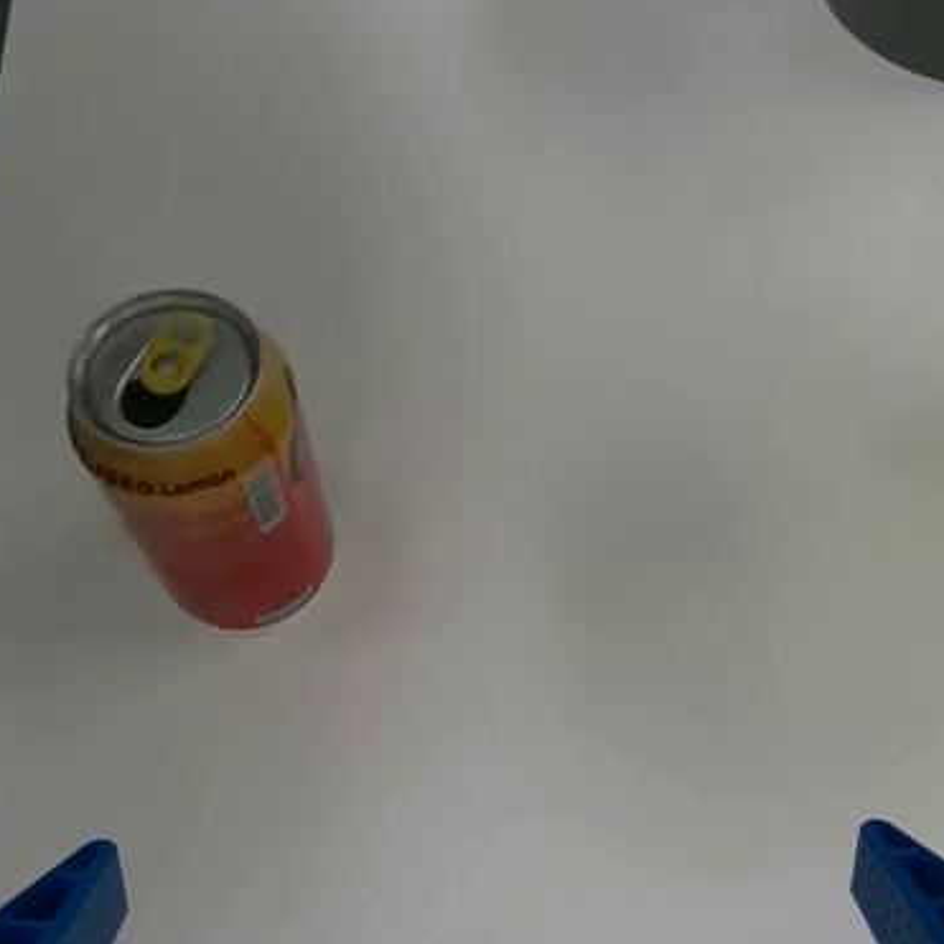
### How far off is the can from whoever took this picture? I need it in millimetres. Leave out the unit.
273

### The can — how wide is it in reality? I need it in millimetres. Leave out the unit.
62

